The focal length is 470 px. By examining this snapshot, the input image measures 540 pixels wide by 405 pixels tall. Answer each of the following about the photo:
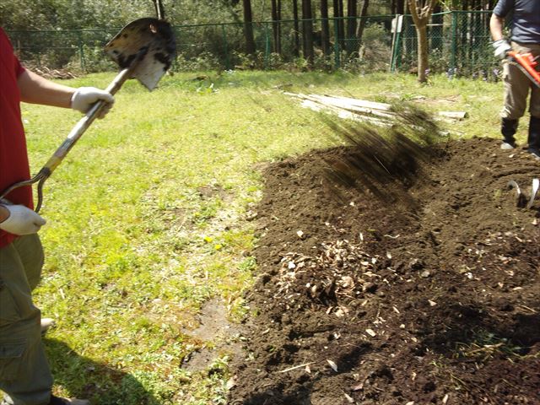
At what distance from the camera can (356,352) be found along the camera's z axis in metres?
2.71

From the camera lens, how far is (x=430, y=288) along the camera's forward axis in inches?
125

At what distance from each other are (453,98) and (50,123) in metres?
7.93

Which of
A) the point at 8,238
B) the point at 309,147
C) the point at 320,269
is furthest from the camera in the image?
the point at 309,147

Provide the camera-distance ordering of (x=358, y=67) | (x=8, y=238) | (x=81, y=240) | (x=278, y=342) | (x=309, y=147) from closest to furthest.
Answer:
(x=8, y=238) < (x=278, y=342) < (x=81, y=240) < (x=309, y=147) < (x=358, y=67)

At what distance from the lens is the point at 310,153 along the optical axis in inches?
230

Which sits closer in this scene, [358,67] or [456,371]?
[456,371]

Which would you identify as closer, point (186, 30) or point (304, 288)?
point (304, 288)

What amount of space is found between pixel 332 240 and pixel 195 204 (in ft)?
5.70

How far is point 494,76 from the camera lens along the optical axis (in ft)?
40.3

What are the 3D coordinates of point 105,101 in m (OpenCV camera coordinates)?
(-0.97, -0.59, 2.78)

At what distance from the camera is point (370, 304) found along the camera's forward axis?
10.1 ft

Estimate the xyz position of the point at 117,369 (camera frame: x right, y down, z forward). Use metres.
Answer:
(-0.92, 1.00, 2.85)

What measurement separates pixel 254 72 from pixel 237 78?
5.76ft

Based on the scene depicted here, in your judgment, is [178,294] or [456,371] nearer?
[456,371]

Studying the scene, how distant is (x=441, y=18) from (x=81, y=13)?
56.7ft

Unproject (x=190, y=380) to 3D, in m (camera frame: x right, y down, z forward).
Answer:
(-0.46, 1.03, 2.72)

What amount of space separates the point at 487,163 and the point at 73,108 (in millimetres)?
4158

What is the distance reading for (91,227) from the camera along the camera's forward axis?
462 centimetres

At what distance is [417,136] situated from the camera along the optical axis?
627cm

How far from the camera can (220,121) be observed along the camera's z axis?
8.20 m

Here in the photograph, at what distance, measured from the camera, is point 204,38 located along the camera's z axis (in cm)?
1866

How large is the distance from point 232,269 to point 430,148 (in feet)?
10.3
